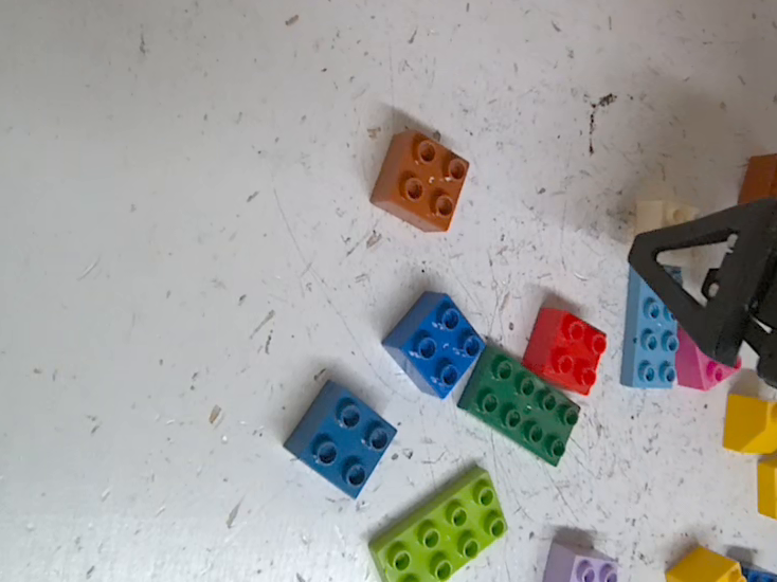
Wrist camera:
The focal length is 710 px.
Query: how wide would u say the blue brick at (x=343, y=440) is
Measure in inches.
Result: 1.4
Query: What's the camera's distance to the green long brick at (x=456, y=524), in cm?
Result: 32.1
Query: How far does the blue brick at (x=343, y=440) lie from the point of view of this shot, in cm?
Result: 28.6
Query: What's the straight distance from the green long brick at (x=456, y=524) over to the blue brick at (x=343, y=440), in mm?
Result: 73
